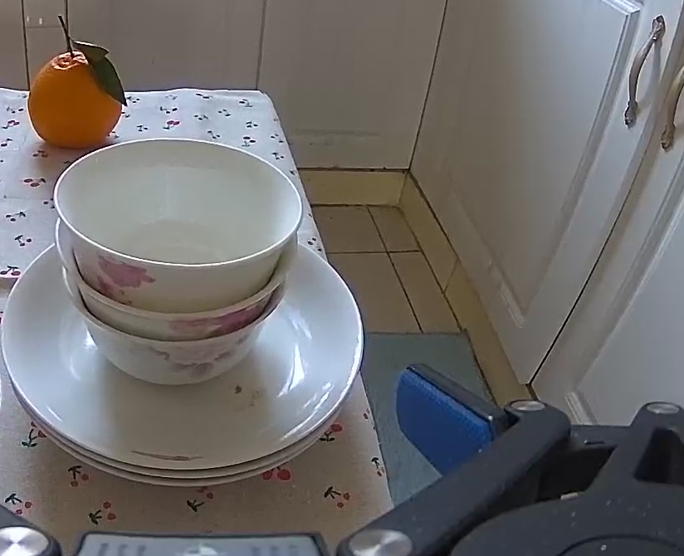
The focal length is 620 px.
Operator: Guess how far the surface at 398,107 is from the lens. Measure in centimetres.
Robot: 132.2
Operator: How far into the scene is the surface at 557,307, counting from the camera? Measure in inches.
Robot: 35.8
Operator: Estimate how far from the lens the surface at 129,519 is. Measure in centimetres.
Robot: 25.9
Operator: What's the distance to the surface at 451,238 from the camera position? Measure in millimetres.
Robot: 1249
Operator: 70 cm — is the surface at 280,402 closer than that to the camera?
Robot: yes
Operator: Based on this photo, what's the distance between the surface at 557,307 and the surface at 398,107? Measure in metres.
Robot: 0.620
